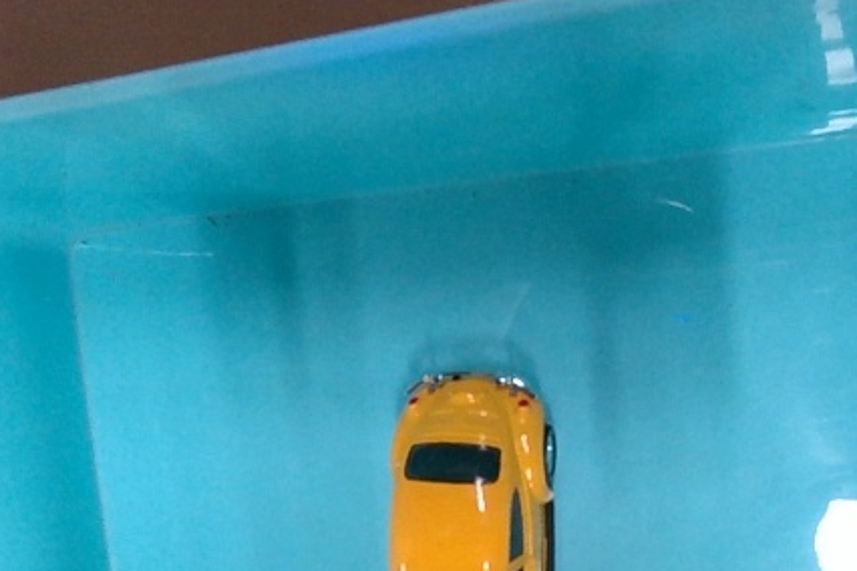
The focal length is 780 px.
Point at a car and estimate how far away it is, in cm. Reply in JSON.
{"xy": [475, 449], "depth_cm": 21.0}
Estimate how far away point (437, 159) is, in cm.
20.3
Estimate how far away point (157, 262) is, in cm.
26.0
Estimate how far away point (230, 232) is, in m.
0.251
